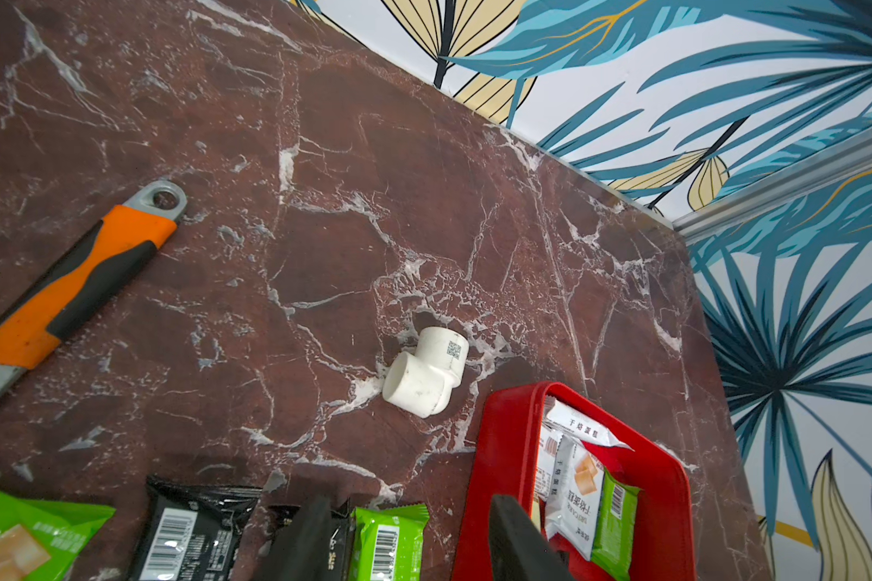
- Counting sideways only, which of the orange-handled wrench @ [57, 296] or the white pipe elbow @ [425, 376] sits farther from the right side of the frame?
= the orange-handled wrench
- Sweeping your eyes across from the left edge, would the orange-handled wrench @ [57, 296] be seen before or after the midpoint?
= before
